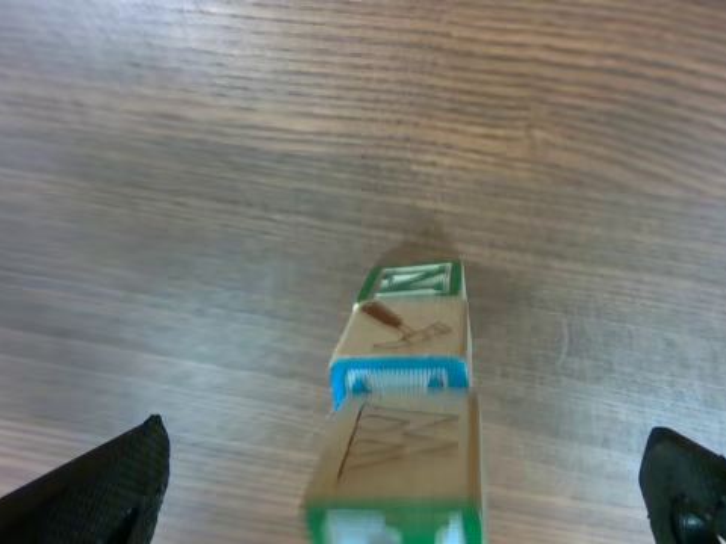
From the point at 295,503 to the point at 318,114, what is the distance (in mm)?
155

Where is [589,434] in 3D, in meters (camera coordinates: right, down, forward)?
(0.080, 0.058, 0.167)

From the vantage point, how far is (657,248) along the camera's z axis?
0.457 ft

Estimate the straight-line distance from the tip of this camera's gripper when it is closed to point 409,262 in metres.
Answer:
0.07

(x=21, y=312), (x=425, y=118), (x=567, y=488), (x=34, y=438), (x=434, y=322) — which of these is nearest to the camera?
(x=434, y=322)

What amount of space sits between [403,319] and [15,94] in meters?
0.14

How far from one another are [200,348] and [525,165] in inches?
5.16

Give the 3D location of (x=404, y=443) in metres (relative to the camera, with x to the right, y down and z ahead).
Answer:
(0.008, 0.031, 0.087)

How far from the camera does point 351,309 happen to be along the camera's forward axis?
0.17 metres

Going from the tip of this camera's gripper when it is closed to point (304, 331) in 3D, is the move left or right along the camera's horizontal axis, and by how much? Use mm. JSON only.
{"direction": "left", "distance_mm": 28}

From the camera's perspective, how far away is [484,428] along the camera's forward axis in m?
0.17

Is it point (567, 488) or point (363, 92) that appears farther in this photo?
point (567, 488)

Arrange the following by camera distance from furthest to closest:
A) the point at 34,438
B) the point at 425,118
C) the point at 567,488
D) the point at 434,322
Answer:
1. the point at 34,438
2. the point at 567,488
3. the point at 425,118
4. the point at 434,322

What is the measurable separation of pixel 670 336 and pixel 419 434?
10.6 centimetres

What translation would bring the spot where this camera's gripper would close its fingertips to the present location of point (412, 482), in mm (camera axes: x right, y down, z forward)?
(0, -1, -16)

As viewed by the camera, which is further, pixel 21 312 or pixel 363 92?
pixel 21 312

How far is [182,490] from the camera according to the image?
21.6 centimetres

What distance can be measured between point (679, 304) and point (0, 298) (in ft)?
0.79

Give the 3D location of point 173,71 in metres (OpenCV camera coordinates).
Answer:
(-0.056, -0.060, 0.151)

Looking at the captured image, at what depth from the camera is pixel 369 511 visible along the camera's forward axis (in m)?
0.08

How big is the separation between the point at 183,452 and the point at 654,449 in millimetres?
181

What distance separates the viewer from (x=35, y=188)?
0.577 ft

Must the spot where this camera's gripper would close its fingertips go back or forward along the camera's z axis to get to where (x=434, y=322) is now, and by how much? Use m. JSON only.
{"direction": "forward", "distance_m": 0.021}

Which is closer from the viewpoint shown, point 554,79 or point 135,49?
point 554,79

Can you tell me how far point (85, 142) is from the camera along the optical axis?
0.544 ft

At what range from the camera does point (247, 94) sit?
149mm

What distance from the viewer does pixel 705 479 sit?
70 millimetres
